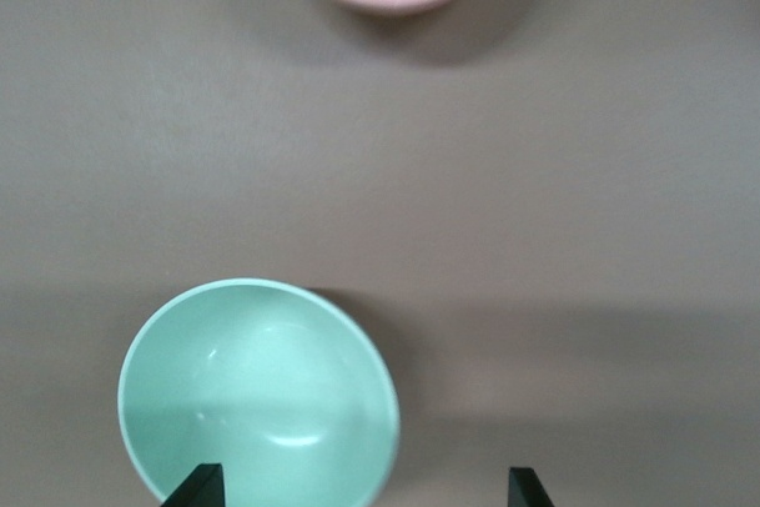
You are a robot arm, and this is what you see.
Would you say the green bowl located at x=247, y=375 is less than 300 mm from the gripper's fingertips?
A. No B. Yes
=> B
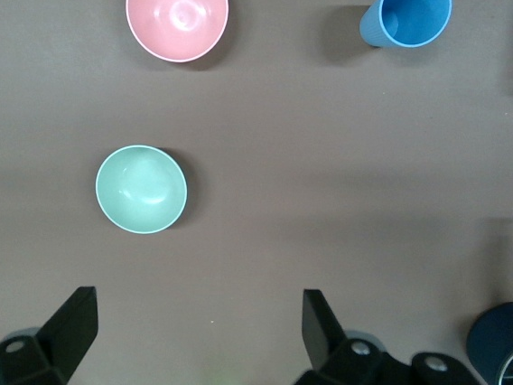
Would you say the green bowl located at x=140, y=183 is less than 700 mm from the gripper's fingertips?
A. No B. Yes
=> B
